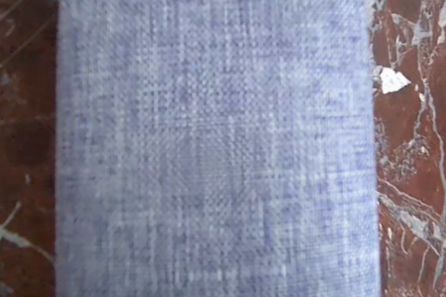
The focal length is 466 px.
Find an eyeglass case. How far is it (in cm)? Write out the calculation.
Pixel: (219, 118)
Endpoints: (57, 138), (373, 138)
Apparent span = 373 - 57 = 316 px
Actual span ≈ 5.9 cm
Distance = focal length · actual span / apparent span = 466 · 5.9 / 316 = 8.7 cm
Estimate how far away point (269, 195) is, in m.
0.080
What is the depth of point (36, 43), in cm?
10.9
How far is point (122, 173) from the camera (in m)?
0.080
